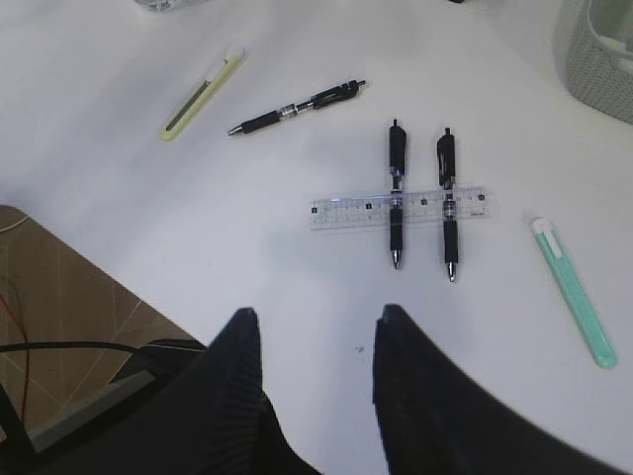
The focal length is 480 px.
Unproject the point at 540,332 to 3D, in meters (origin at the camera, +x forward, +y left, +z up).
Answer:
(0.402, -0.182, -0.093)

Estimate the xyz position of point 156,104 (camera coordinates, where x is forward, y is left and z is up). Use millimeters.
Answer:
(520, 172, 122)

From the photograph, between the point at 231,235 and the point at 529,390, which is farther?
the point at 231,235

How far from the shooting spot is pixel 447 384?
83 millimetres

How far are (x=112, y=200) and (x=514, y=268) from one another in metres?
0.387

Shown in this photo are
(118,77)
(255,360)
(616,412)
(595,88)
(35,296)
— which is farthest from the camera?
(35,296)

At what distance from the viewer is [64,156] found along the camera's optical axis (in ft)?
1.686

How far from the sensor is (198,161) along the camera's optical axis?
1.615ft

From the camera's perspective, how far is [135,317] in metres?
1.212

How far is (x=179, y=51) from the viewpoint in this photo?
0.538 metres

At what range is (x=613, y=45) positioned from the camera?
45.7cm

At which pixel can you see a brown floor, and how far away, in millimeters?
(59, 297), 1261 millimeters

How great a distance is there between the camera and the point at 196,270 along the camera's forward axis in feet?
1.493

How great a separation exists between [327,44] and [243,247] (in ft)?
0.774

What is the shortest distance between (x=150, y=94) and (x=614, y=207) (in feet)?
1.529

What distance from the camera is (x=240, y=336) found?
3.88 inches

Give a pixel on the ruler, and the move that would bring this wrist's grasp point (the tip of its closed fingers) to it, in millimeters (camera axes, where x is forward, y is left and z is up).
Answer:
[346, 211], offset (326, -27, 32)

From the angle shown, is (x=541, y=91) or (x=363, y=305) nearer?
(x=363, y=305)

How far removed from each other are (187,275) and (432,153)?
25.9 centimetres
